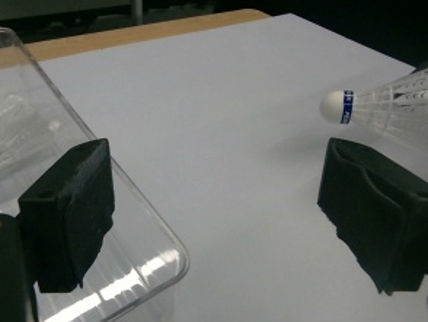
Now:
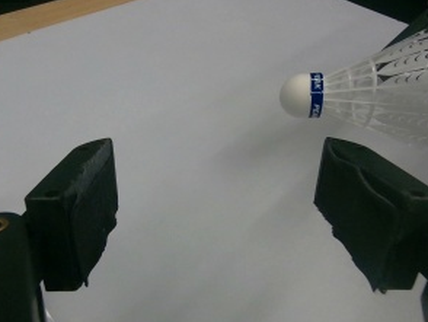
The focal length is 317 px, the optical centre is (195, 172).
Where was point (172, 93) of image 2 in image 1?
[217, 104]
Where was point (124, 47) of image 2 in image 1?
[177, 66]
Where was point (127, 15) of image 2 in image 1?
[180, 43]
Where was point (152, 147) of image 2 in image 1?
[200, 141]
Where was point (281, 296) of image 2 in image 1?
[306, 258]
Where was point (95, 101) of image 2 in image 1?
[154, 103]
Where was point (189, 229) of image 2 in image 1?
[230, 202]
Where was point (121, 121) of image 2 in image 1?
[175, 120]
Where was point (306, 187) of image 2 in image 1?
hidden
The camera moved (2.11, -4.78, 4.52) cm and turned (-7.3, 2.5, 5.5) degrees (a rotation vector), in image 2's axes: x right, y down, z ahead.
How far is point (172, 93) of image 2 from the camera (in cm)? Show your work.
Same point in image 1: (217, 104)
Lens distortion: small
With the camera's turn undone = (217, 104) rotated by (7.3, -2.5, -5.5) degrees = (195, 59)
Disparity in y = 59 − 93 = -34 px
Pixels from centre = 59 − 172 = -113 px
Depth = (focal length × move down − pixels from centre × move ahead) / disparity = (317 × (-4.78) − (-113) × 4.52) / (-34) = (-1515.26 − (-510.76)) / (-34) = -1004.5 / (-34) = 29.5 cm
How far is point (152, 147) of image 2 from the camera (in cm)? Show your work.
Same point in image 1: (200, 141)
Lens distortion: small
With the camera's turn undone = (200, 141) rotated by (7.3, -2.5, -5.5) degrees = (181, 100)
Disparity in y = 100 − 147 = -47 px
Pixels from centre = 100 − 172 = -72 px
Depth = (focal length × move down − pixels from centre × move ahead) / disparity = (317 × (-4.78) − (-72) × 4.52) / (-47) = (-1515.26 − (-325.44)) / (-47) = -1189.82 / (-47) = 25.3 cm
